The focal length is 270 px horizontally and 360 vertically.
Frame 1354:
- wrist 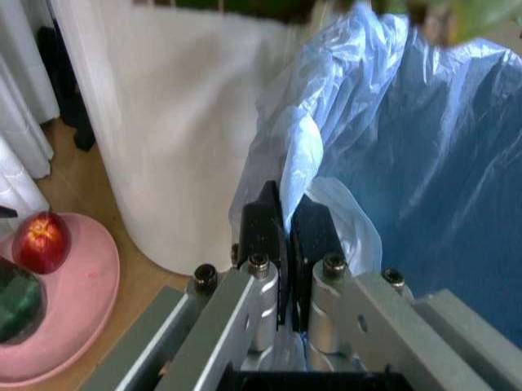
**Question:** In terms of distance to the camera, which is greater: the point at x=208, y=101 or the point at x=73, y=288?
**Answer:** The point at x=73, y=288

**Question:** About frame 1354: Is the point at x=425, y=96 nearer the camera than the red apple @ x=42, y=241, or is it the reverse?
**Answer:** The point at x=425, y=96

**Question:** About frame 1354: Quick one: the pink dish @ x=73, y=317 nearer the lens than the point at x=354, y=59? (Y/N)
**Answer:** N

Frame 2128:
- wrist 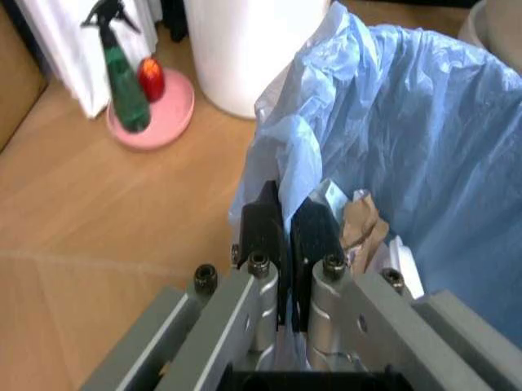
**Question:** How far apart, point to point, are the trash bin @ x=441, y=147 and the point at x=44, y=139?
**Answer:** 804mm

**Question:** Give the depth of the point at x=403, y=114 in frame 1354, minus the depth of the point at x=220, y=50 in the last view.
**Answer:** -385mm

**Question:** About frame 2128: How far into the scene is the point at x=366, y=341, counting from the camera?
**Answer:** 76mm

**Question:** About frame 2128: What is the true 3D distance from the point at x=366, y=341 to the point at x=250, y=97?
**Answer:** 597mm

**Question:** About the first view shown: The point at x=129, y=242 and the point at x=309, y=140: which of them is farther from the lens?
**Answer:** The point at x=129, y=242

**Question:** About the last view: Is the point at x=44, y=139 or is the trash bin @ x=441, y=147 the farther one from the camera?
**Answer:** The point at x=44, y=139

